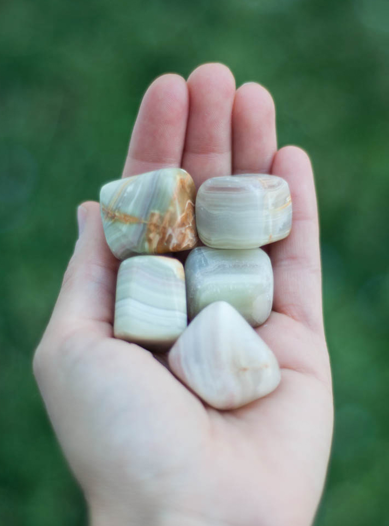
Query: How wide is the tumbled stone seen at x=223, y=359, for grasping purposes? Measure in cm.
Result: Just about 3.1 centimeters.
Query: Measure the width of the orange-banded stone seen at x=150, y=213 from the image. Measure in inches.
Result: 1.2 inches
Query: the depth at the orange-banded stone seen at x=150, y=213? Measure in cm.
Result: About 27.5 centimeters.
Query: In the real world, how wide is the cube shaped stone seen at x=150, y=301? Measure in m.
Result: About 0.022 meters.
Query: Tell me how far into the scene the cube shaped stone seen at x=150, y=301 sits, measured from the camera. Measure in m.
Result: Around 0.262 meters.
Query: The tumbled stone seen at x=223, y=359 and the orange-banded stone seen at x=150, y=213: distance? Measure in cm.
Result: roughly 5.6 centimeters
